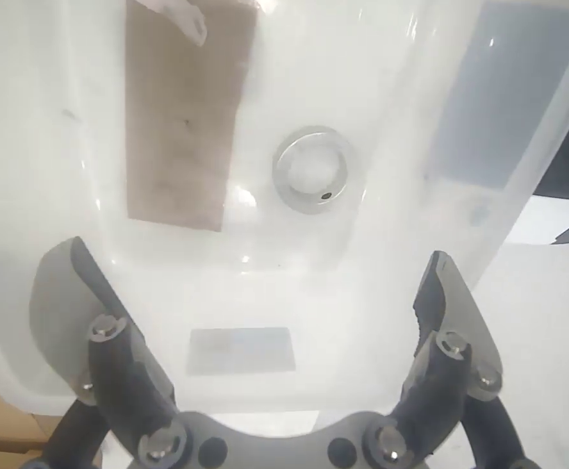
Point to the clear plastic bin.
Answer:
(558, 114)

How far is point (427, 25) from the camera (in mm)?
159

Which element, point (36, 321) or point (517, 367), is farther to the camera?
point (517, 367)

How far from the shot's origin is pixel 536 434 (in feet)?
6.485

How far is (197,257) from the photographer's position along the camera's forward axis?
0.730ft

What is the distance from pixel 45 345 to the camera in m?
0.077

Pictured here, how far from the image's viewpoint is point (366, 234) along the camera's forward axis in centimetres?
22.3

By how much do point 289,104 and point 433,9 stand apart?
0.087 meters

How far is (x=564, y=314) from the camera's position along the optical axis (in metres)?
1.352

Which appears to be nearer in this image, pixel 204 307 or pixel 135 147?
pixel 135 147

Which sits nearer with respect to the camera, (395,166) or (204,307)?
(395,166)

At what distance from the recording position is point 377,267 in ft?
0.783

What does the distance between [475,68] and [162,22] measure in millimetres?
169

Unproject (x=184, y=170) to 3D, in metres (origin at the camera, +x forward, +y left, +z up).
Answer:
(0.189, 0.061, 0.040)

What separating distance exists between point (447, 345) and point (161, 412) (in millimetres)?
73

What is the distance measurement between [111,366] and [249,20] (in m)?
0.162

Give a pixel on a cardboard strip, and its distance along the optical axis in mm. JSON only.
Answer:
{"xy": [180, 114], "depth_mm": 172}

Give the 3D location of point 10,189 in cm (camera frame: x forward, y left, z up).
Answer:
(18.3, 17.1, 2.8)

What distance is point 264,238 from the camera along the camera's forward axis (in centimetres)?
21.9
